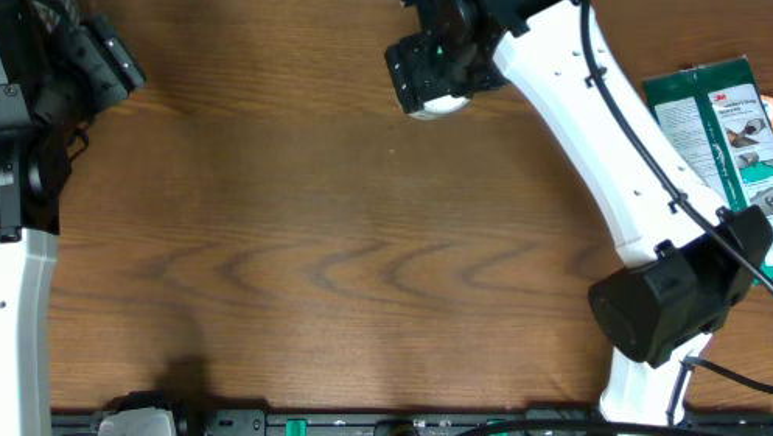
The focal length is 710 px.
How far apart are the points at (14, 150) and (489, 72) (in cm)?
42.1
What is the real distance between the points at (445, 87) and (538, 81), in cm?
17.8
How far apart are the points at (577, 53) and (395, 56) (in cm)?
23.9
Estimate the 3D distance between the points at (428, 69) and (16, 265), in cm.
39.6
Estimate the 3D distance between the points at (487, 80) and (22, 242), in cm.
42.8
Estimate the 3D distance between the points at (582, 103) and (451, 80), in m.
0.200
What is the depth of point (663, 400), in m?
0.597
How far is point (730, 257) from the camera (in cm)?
49.1
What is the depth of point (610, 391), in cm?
66.0
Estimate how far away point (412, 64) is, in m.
0.667
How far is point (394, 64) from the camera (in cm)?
68.6
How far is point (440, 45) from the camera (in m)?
0.626
